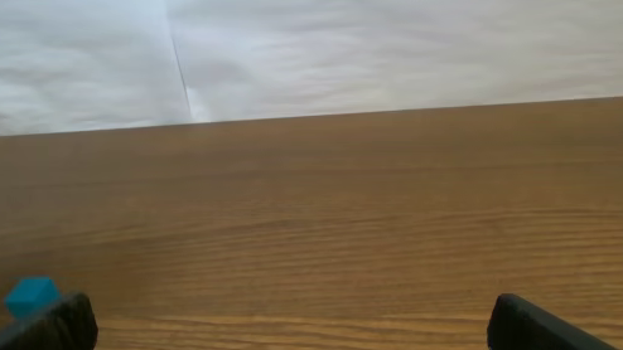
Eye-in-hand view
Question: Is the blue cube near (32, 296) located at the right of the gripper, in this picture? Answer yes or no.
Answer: no

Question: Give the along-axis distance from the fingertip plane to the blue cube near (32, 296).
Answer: 17.2 cm

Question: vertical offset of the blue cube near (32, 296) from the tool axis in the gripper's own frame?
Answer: 15.9 cm down

